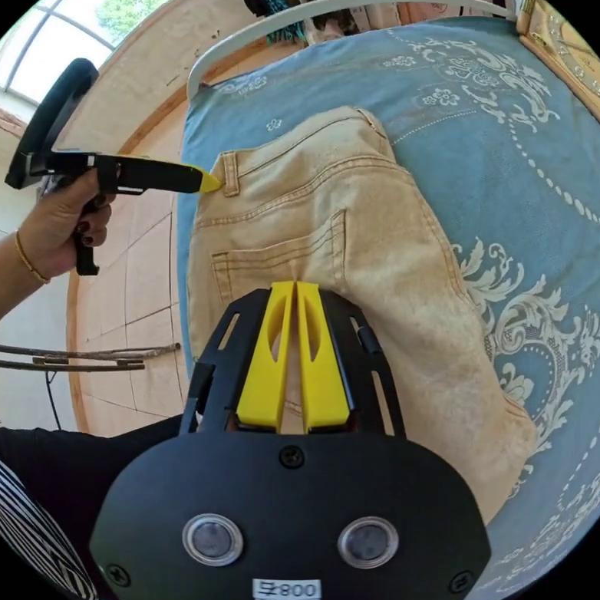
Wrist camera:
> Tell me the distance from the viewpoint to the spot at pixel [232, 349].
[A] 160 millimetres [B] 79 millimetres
B
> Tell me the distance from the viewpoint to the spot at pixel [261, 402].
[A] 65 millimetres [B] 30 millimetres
A
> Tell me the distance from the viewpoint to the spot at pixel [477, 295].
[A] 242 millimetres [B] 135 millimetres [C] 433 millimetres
B
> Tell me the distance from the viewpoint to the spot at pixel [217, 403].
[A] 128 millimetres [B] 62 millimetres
B
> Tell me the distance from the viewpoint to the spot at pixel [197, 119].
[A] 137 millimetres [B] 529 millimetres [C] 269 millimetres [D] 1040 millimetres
C
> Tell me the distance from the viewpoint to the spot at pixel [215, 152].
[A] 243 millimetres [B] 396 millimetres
A
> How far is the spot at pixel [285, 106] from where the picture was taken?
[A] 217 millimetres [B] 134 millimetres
A
